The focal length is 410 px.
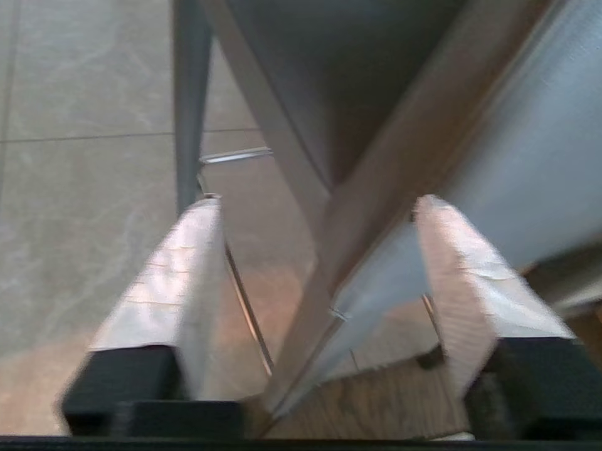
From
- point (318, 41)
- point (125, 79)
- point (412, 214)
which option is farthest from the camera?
point (125, 79)

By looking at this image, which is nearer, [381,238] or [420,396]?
[381,238]

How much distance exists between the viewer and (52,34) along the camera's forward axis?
100.4 centimetres

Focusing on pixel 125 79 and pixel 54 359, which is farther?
pixel 125 79

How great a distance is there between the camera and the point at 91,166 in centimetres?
83.4

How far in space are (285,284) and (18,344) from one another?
46.4cm

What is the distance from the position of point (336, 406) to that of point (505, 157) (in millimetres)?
668

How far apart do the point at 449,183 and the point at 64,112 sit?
97.9cm

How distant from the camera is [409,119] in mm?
147

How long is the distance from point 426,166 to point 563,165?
0.168 ft

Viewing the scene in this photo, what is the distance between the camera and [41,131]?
0.847 metres

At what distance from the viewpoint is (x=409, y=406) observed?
73.6cm

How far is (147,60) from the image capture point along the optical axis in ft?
3.408

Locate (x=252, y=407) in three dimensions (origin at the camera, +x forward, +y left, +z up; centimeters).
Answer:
(68.3, 8.3, -31.1)

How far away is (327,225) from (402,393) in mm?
634

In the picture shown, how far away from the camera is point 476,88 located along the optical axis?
11.7 centimetres

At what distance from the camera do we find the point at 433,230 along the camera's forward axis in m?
0.119

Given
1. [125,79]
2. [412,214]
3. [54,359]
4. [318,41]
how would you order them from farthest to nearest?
[125,79], [54,359], [318,41], [412,214]

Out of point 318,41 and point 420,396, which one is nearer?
point 318,41

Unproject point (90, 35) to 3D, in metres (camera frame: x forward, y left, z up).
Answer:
(1.038, 0.549, 0.497)

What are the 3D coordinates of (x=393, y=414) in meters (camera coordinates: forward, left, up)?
(0.721, -0.164, -0.338)

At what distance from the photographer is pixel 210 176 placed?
0.902 meters

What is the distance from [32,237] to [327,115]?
70.5 centimetres
